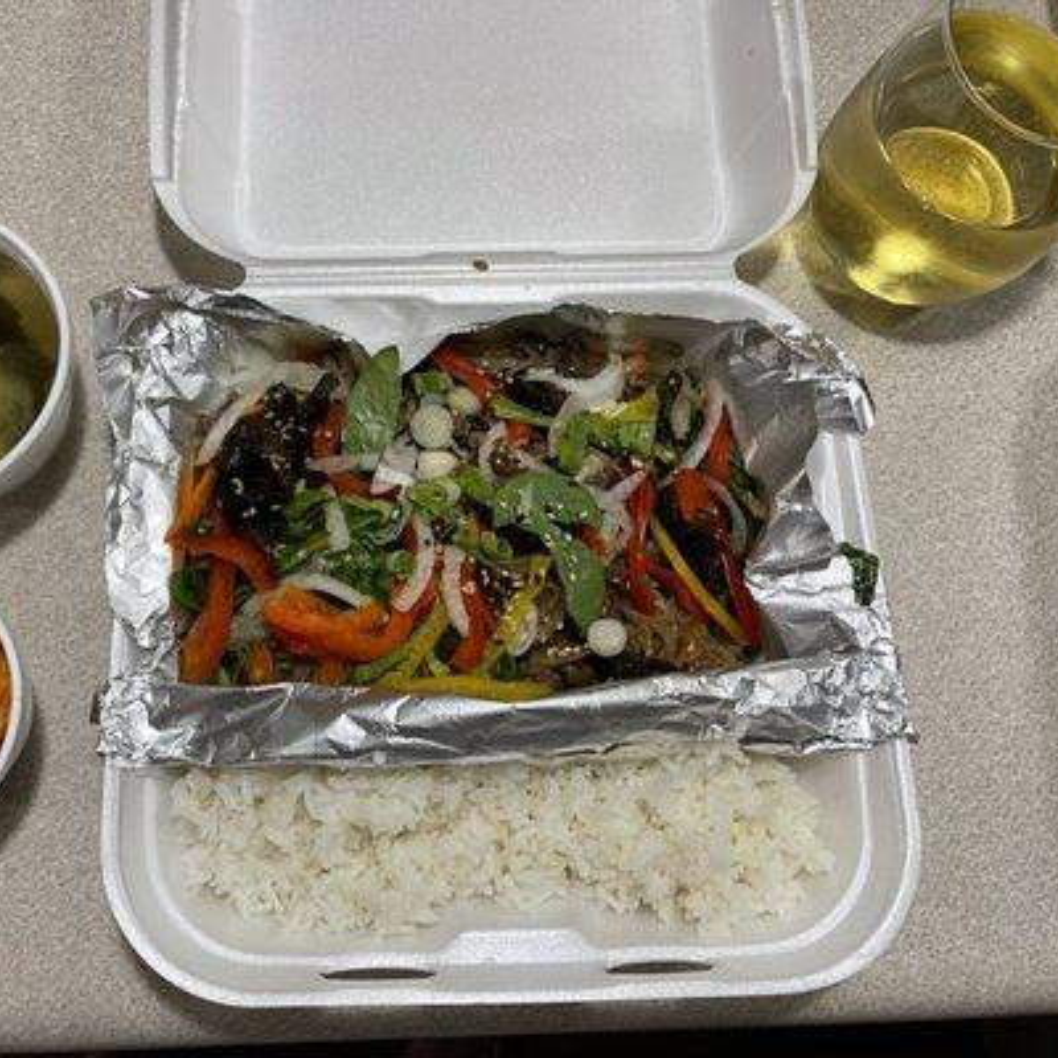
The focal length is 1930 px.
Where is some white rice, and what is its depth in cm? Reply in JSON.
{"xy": [503, 842], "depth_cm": 53.5}
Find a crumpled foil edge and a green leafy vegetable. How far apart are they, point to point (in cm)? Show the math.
Crumpled foil edge: pixel (450, 731), depth ≈ 51.0 cm
Green leafy vegetable: pixel (548, 525), depth ≈ 54.5 cm
Gap across the image ≈ 6.1 cm
Depth gap = 54.5 − 51.0 = 3.5 cm
Total distance = √(gap across the image² + depth gap²) = √(6.1² + 3.5²) = 7.0 cm
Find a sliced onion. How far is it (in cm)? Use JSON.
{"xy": [419, 567], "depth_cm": 54.6}
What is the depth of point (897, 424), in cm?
59.5
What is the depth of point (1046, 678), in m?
0.576
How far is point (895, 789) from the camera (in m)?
0.528
